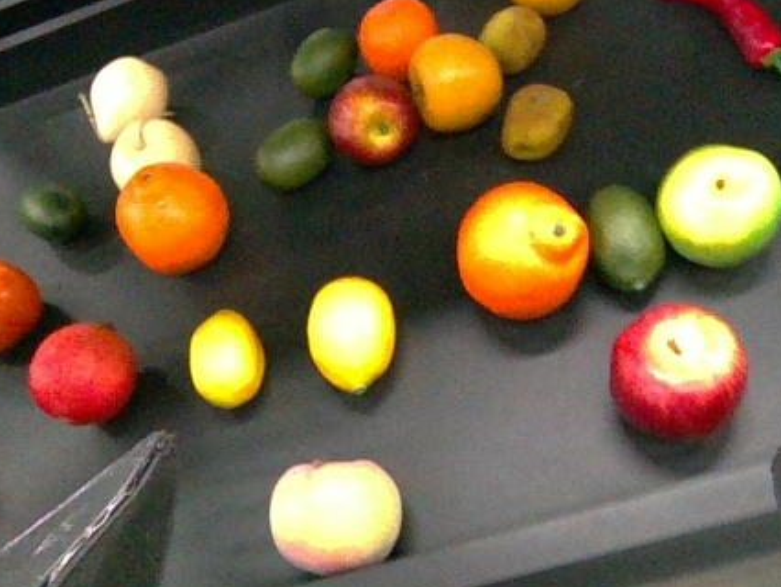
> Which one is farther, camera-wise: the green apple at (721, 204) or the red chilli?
The red chilli
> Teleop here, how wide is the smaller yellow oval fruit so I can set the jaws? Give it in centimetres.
6.1 centimeters
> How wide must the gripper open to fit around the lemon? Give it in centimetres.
6.6 centimeters
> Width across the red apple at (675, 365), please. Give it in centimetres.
7.7 centimeters
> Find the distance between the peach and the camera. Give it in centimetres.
43.7 centimeters
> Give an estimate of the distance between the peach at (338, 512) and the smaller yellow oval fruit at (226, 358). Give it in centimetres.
17.3 centimeters
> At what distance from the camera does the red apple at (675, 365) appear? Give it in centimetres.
42.8 centimeters
